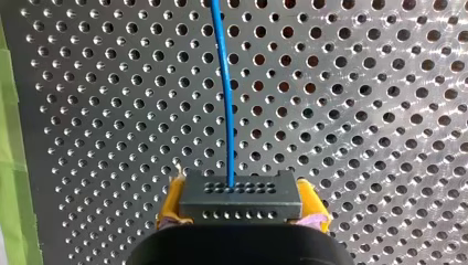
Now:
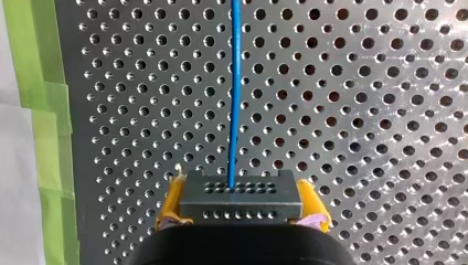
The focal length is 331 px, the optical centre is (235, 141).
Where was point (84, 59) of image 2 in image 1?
[25, 21]
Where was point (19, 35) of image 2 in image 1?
out of view
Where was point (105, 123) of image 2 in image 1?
[52, 90]
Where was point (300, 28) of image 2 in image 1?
out of view
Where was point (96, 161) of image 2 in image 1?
[46, 132]
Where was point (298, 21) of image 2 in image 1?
out of view
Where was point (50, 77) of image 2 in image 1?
out of view
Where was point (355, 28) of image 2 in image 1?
out of view
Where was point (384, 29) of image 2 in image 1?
out of view
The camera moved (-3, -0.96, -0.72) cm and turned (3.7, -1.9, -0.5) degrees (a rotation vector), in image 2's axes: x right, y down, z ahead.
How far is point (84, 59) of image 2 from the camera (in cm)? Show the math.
In image 1: (25, 21)
Lens distortion: small
Corrected for the turn = (25, 21) rotated by (-3.7, 1.9, 0.5) degrees = (45, 45)
Parallax in x = 45 - 84 = -39 px
Pixels from centre = 45 - 235 = -190 px
Depth = (focal length · move right - pixels from centre · move ahead) / parallax = (331 · (-3) - (-190) · (-0.72)) / (-39) = (-993 - 136.8) / (-39) = -1129.8 / (-39) = 29.0 cm
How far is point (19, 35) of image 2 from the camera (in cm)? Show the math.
In image 1: out of view, so can't triangulate
Depth ≈ 29.6 cm
